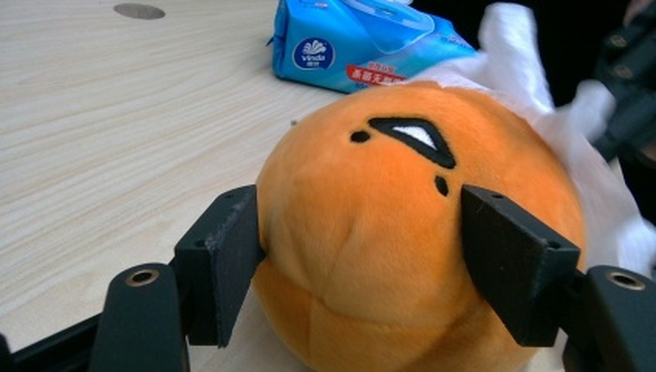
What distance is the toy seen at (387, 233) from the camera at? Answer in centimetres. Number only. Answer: 8.3
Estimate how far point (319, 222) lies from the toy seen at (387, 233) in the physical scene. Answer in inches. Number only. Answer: 0.7
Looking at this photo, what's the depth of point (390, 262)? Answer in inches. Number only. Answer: 3.2
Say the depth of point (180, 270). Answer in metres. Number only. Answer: 0.065
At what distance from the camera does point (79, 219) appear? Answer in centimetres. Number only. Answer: 15.9
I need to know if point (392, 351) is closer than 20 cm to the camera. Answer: yes
